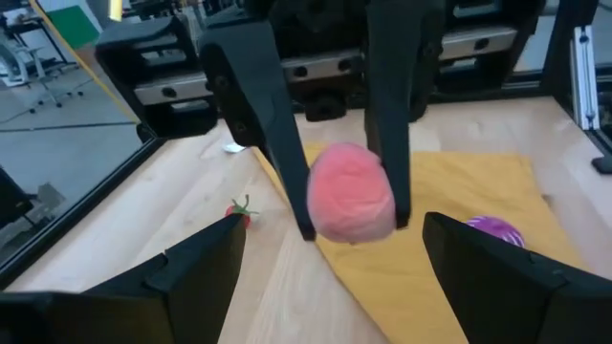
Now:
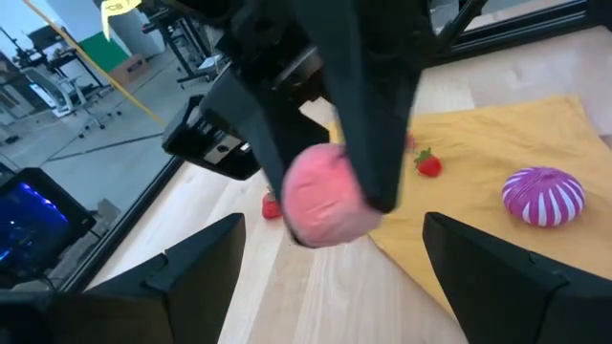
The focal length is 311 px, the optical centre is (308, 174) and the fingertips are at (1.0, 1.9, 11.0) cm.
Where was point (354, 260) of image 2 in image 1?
[309, 284]
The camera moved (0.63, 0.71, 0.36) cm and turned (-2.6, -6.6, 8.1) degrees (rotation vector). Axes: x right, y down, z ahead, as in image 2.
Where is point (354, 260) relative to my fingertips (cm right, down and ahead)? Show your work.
In image 1: (309, 284)
Lens distortion: small
With the camera's turn undone = (309, 284) rotated by (2.6, 6.6, -8.1) degrees = (359, 266)
Shift in y = 266 - 260 = 6 px, too small to triangulate
Estimated depth ~ 31.1 cm
Right of the camera = (x - centre x) * depth / focal length = (354 - 308) * 31.1 / 311 = 4.6 cm
Down from the camera = (y - centre y) * depth / focal length = (260 - 174) * 31.1 / 311 = 8.6 cm
Offset = (right, down, depth) - fingertips = (4.6, 8.6, 31.1) - (1.0, 1.9, 11.0) = (3.6, 6.7, 20.1) cm
Would the fingertips close on that exact spot? no
